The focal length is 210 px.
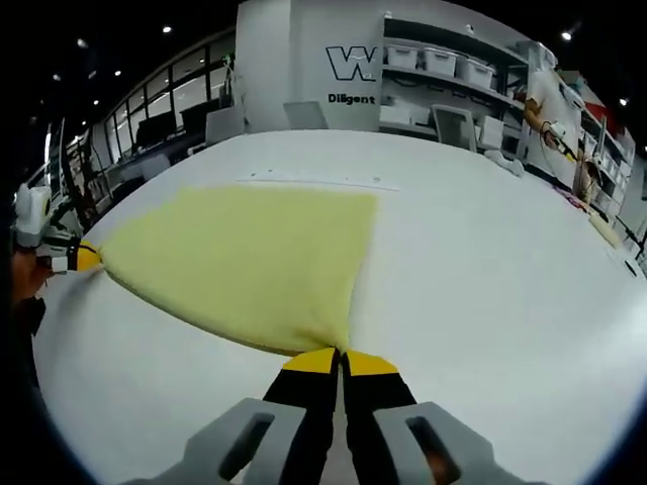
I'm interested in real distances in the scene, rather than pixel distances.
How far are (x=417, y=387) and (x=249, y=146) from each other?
0.76m

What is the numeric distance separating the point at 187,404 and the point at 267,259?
0.441 ft

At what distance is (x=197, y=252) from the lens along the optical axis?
0.594ft

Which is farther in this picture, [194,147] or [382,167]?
[194,147]

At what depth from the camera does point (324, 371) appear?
0.271 ft

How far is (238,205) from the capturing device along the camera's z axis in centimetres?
25.3

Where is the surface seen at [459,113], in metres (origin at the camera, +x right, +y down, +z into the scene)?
(0.680, -0.775, 0.847)

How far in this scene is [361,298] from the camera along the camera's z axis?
15.7cm

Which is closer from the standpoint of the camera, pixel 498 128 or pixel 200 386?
pixel 200 386

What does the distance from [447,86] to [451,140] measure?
1.32 meters

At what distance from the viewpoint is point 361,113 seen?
6.646 ft

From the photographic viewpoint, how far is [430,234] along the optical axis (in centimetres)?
22.0

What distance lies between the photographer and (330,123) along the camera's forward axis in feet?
7.08

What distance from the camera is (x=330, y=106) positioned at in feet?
6.63

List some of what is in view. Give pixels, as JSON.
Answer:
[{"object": "white wall", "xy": [303, 61]}]

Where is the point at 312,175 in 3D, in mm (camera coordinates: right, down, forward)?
(-41, -136, 352)

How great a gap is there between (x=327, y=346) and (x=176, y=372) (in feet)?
0.36

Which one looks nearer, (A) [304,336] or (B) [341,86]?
(A) [304,336]
